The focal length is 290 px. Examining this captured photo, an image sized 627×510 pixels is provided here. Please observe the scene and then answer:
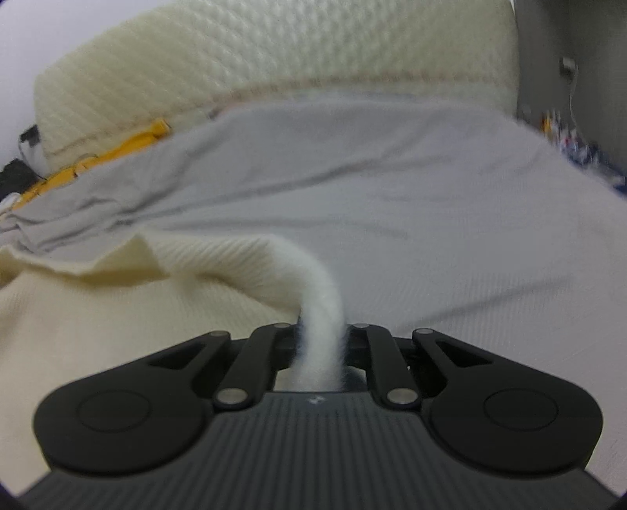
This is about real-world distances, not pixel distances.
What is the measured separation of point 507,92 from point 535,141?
0.45 metres

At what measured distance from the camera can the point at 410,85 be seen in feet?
2.44

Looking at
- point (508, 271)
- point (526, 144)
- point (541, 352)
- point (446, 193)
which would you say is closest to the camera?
point (541, 352)

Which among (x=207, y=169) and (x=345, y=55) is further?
(x=345, y=55)

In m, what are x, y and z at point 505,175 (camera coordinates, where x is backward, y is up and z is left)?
(-0.448, 0.124, -0.339)

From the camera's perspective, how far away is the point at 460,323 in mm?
212

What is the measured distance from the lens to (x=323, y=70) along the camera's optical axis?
71.2 cm

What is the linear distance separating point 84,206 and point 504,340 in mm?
747

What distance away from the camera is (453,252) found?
0.949 feet

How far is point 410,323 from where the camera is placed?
21.8cm

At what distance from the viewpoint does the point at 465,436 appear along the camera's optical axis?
1.59 inches

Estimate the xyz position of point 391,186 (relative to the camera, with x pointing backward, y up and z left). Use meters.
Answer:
(-0.444, 0.090, -0.109)

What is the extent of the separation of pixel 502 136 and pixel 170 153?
70.7 cm

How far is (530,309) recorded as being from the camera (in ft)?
0.69

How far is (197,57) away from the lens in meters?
0.65

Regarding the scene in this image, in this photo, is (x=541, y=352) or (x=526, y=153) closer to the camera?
(x=541, y=352)

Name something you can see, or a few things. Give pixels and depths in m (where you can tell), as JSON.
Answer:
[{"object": "grey bedspread", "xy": [431, 242], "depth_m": 0.309}, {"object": "cream knit sweater", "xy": [97, 314]}]

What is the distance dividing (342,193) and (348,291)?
8.46 inches
